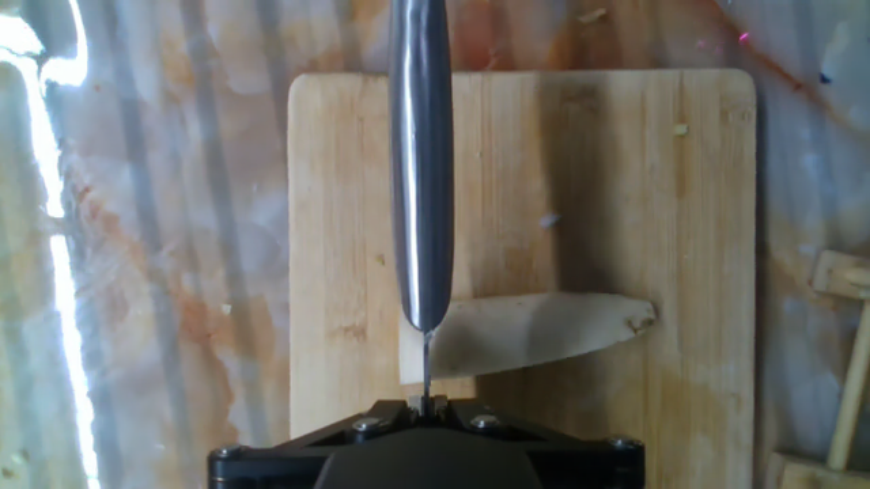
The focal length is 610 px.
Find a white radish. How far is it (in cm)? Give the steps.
Position in the image: (545, 333)
Opposite edges: (536, 294), (545, 363)
Size in pixels = √((545 - 536)² + (363 - 294)²) = 70 px
Actual size ≈ 3.4 cm
Depth = focal length · actual size / size in pixels = 610 · 3.4 / 70 = 29.6 cm
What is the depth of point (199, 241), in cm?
32.5
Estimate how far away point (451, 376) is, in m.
0.295
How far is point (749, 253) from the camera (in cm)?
31.2
